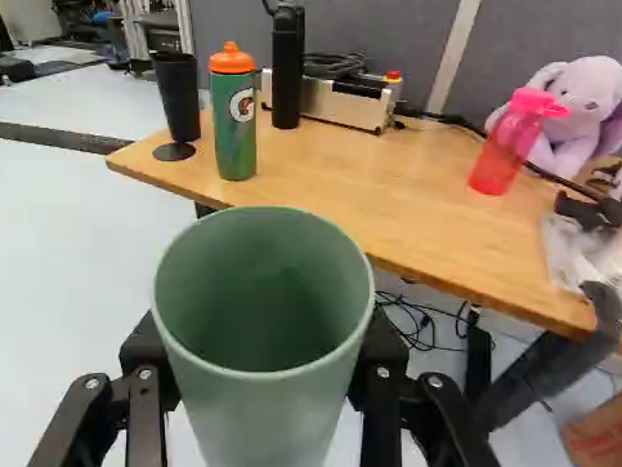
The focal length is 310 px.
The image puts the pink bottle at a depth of 48.1 centimetres.
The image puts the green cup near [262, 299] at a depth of 15.4 centimetres.
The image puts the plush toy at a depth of 48.7 centimetres.
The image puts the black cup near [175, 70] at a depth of 57.7 centimetres.
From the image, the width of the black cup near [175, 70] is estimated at 6.9 centimetres.
